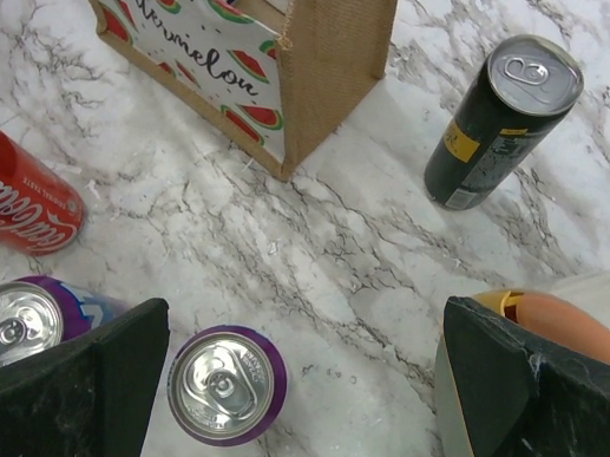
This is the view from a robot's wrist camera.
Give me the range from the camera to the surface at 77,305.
26.2cm
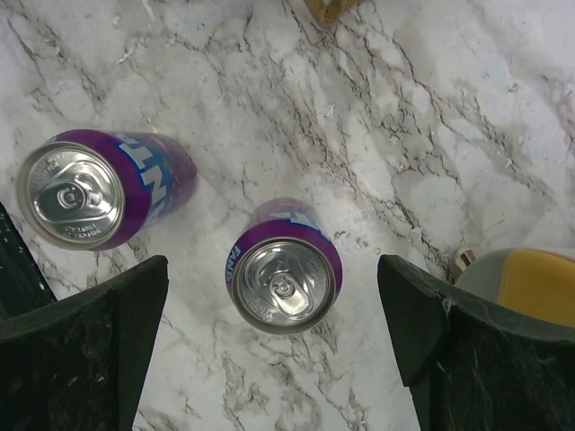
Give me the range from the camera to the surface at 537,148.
28.4cm
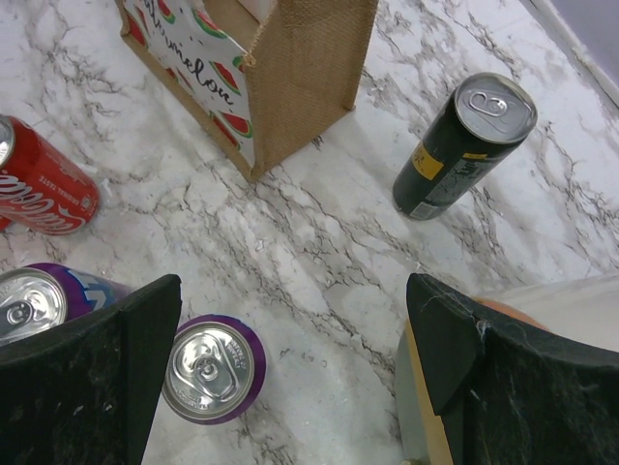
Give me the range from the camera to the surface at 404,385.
27.6cm
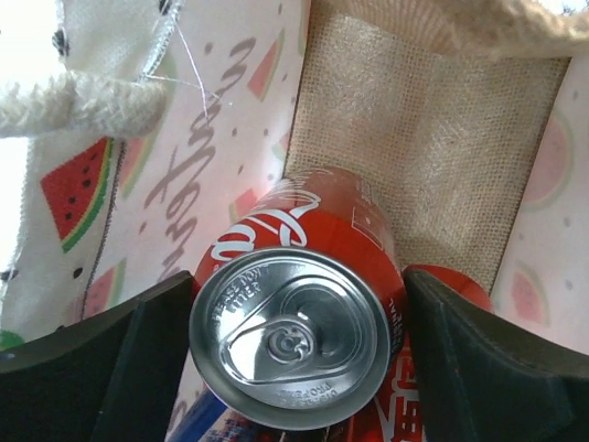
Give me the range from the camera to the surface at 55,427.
7.1cm
